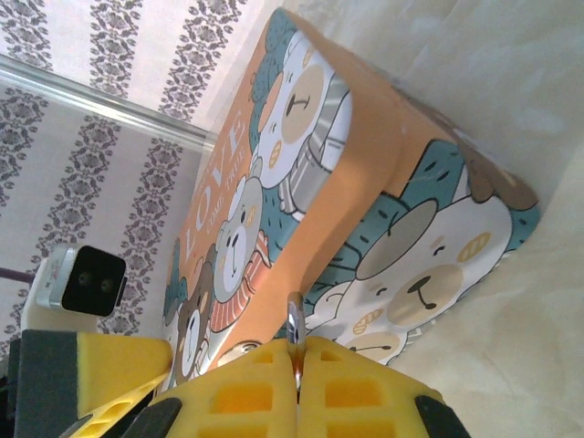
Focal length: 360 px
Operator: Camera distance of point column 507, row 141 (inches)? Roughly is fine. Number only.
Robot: 5
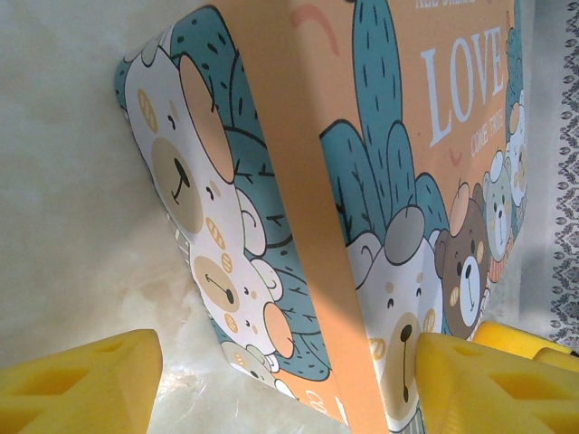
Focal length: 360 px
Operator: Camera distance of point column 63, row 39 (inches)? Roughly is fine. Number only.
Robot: 4
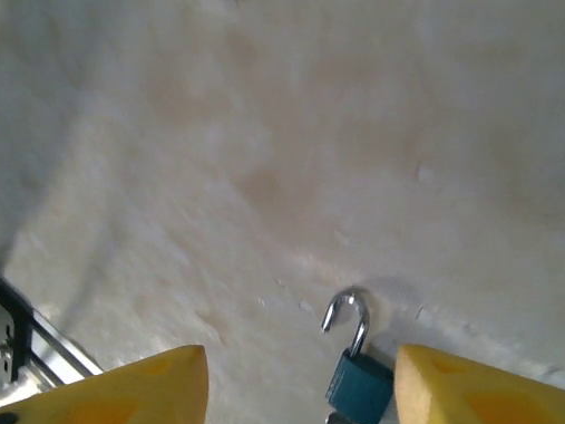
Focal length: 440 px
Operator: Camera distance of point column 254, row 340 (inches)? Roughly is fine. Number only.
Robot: 9
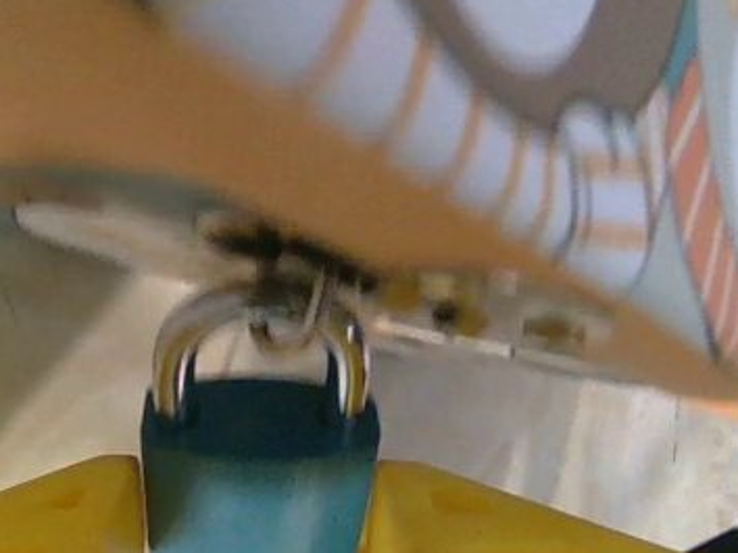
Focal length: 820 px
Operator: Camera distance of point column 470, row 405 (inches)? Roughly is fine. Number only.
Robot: 7
